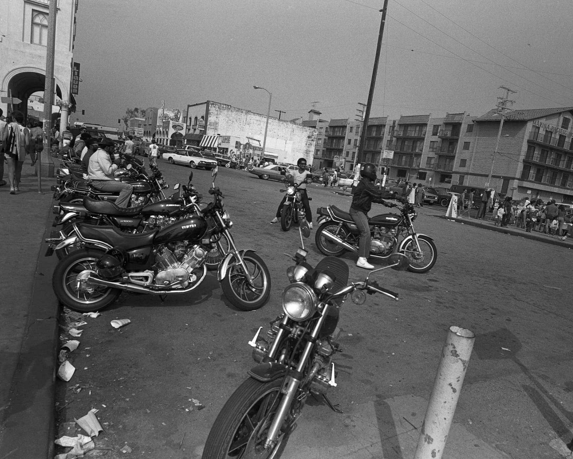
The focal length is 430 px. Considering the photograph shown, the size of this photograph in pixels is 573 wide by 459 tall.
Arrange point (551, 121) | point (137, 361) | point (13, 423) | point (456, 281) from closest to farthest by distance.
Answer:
point (13, 423) → point (137, 361) → point (456, 281) → point (551, 121)

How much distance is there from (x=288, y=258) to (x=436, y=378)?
5.55m

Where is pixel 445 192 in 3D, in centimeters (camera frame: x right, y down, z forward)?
(1486, -350, 4010)

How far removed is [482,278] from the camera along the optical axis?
27.2ft

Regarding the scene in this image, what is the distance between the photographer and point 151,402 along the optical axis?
3.07 meters

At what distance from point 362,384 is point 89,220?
4.14 m

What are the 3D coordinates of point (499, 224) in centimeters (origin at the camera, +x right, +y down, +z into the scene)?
(1142, -28, 2295)

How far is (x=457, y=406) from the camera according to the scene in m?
3.54

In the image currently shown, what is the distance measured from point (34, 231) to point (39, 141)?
8445mm

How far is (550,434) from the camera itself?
3.27m

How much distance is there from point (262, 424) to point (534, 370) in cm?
341

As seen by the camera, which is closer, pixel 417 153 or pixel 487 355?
pixel 487 355

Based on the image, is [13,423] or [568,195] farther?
[568,195]

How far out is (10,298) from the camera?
14.3 feet

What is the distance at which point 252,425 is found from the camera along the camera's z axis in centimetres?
227

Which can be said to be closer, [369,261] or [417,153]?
[369,261]

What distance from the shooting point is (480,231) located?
18710 mm

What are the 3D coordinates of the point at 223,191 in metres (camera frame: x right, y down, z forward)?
(-2.60, -1.59, 17.73)

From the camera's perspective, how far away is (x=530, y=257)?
12.4 m

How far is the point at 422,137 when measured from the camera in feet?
238

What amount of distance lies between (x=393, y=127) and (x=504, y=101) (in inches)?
1264

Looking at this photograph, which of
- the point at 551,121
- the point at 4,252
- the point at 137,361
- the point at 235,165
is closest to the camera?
the point at 137,361

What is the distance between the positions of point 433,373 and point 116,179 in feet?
26.5
